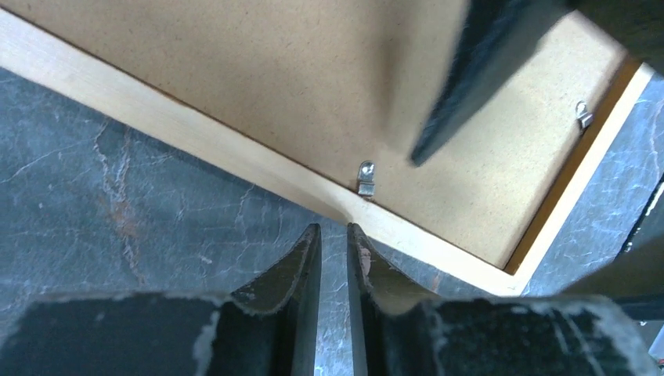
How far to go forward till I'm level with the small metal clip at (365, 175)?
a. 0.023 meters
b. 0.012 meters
a.
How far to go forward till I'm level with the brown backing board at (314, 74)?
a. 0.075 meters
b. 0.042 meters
b.
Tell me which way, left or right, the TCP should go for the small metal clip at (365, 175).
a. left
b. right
b.
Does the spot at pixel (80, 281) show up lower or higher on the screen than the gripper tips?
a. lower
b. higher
a.
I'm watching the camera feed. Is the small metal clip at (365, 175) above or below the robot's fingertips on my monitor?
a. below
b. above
b.
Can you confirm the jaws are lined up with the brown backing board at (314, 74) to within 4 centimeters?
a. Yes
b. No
b.
